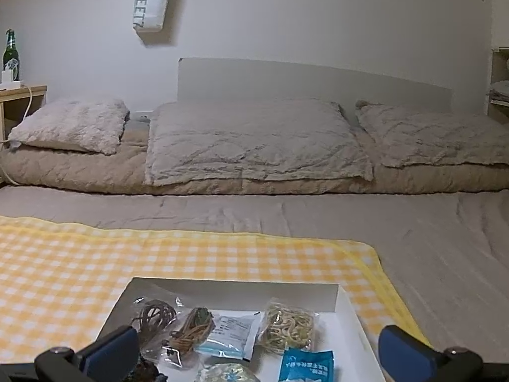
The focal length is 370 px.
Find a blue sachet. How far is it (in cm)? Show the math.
Position in the image: (306, 369)
Endpoints: (281, 361), (334, 372)
Apparent size = √((334 - 281)² + (372 - 361)²) = 54 px
True size ≈ 6.3 cm
Distance from the camera = focal length · true size / apparent size = 370 · 6.3 / 54 = 43.2 cm
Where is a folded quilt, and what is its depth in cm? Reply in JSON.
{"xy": [254, 145], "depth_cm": 110.1}
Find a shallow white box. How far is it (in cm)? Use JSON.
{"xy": [342, 299], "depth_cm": 52.0}
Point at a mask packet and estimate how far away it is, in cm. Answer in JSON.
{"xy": [232, 334], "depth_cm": 44.3}
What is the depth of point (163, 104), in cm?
124.7
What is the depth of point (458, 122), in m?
1.24
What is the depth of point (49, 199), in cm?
93.1
